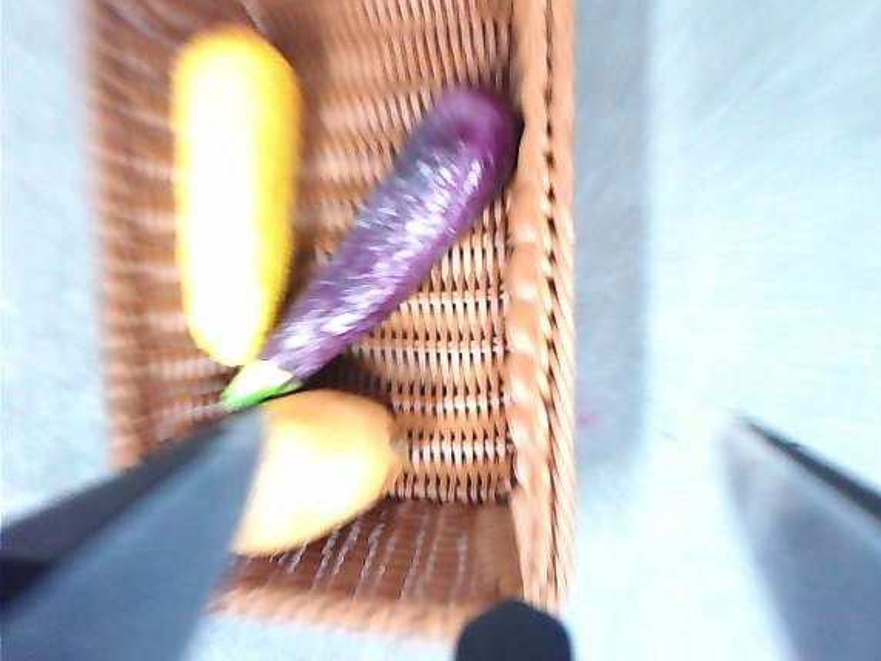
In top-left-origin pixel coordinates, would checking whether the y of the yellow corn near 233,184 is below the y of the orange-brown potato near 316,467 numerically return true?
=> yes
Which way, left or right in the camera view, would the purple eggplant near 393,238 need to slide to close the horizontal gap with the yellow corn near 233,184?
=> left
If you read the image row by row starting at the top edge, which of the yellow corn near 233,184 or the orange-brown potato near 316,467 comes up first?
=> the yellow corn
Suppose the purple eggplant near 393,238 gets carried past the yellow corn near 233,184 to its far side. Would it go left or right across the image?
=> left
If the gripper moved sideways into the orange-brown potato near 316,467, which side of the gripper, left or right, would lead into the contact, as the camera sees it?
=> left
